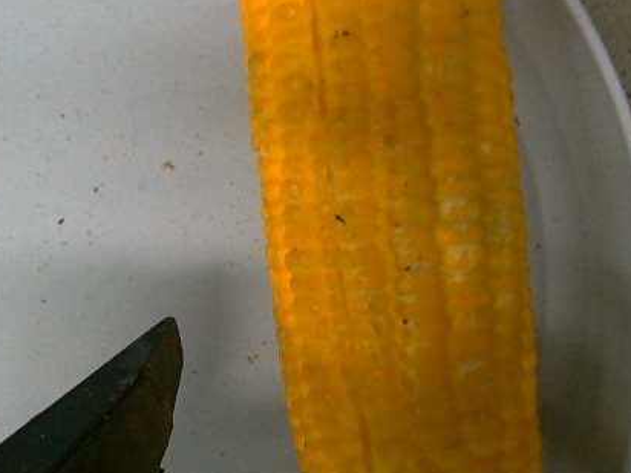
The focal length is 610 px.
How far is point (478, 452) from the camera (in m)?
0.089
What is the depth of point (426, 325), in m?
0.088
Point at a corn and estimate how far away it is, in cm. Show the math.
Position in the image: (386, 135)
Endpoints: (264, 206), (520, 180)
Size in the image = sqrt((520 - 264)^2 + (206 - 180)^2) = 257 px
Actual size: about 4.1 cm
Depth = focal length * actual size / size in the image = 610 * 4.1 / 257 = 9.7 cm
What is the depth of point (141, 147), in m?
0.133
